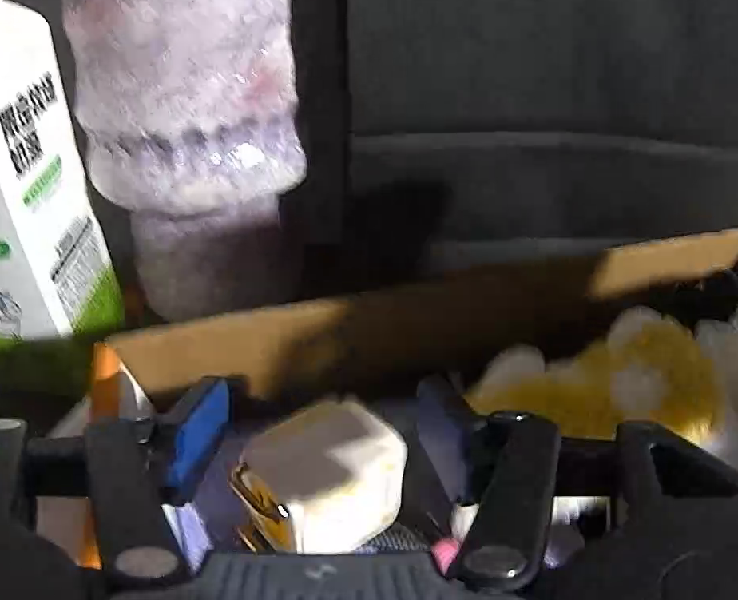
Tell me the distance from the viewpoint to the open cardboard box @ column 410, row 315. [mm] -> roughly 224 millimetres
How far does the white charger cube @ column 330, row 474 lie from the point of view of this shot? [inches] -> roughly 6.0 inches
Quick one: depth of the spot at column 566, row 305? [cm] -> roughly 24.9 centimetres
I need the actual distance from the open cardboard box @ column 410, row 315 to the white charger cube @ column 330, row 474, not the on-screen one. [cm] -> roughly 8.6 centimetres
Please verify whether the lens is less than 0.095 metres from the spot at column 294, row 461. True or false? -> false
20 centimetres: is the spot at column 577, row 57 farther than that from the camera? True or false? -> true
